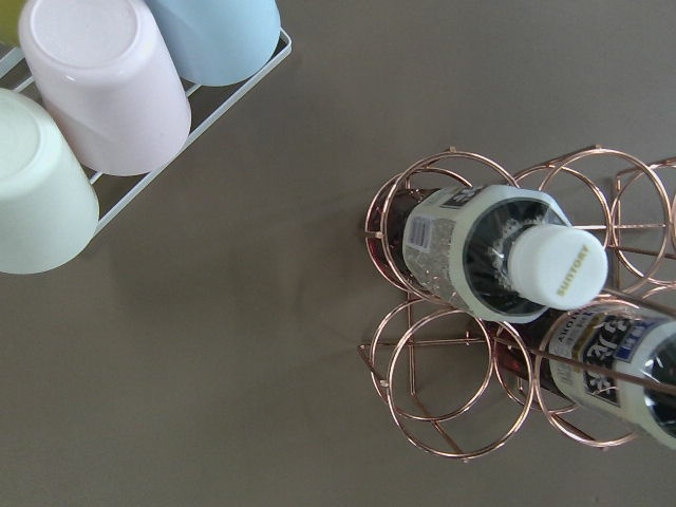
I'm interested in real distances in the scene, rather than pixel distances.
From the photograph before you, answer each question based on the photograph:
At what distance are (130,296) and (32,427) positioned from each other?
0.417 ft

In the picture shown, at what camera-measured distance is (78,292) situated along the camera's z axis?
0.39 m

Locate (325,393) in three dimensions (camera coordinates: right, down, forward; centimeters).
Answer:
(-1.1, 11.6, 41.5)

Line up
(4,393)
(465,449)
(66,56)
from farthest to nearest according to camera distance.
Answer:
(465,449)
(4,393)
(66,56)

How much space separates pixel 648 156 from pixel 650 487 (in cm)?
31.0

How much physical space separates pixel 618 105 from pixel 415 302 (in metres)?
0.26

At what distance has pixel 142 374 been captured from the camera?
1.291ft

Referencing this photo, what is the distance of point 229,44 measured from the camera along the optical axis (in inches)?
9.78

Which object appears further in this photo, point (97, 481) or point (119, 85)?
point (97, 481)

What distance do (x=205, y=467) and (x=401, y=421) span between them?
166 mm

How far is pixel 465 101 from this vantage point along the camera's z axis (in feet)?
1.40

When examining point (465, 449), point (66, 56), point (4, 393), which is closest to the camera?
point (66, 56)

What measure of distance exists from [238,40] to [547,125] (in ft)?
0.99

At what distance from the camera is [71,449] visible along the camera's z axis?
388 millimetres

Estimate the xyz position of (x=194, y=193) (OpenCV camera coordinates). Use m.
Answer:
(-0.115, -0.050, 0.395)

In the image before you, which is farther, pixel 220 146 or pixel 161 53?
pixel 220 146

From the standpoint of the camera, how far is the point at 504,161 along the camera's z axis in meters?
0.43

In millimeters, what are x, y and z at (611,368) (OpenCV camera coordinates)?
(145, 59, 261)

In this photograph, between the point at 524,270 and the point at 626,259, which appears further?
the point at 626,259

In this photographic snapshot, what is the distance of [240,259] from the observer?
0.40 meters

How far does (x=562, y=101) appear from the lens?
0.44 m

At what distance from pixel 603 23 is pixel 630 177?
0.14 metres

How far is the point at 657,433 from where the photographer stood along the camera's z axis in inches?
9.61
